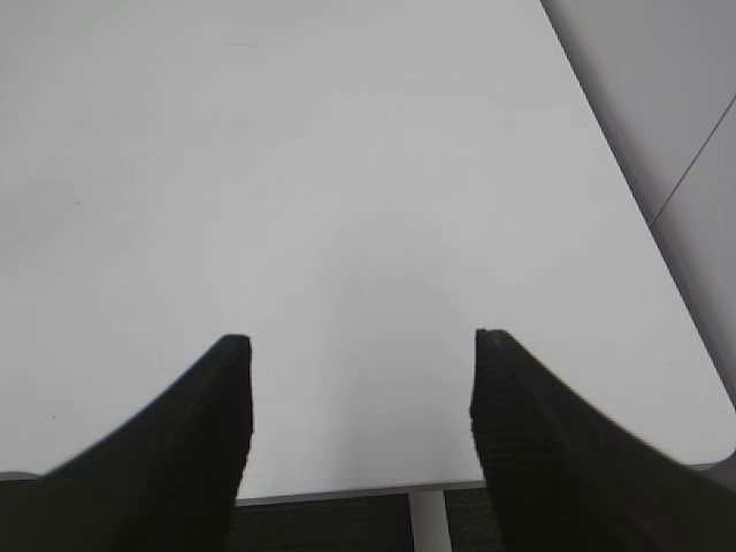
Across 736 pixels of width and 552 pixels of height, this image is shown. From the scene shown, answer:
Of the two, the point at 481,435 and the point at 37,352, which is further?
the point at 37,352

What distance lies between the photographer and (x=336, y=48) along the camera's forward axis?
0.58 m

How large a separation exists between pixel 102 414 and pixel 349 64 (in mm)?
389

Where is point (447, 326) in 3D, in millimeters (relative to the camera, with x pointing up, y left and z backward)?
(-49, -54, -390)

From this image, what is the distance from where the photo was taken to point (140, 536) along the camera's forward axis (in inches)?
2.48

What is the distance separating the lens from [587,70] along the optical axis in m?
0.59

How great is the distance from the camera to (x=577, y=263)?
16.73 inches

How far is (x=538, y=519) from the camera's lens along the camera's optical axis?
8.4 centimetres

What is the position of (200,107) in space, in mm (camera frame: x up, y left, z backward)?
(135, 156, -519)

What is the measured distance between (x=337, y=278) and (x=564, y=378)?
168mm

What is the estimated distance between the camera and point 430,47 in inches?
23.20

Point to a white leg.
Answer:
(428, 523)

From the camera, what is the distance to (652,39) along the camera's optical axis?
476mm

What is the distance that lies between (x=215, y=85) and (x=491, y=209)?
0.29 m

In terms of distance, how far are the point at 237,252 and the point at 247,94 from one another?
18.5 cm

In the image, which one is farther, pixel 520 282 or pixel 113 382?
pixel 520 282

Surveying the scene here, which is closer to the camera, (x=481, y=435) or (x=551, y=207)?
(x=481, y=435)

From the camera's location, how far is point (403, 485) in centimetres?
32.8
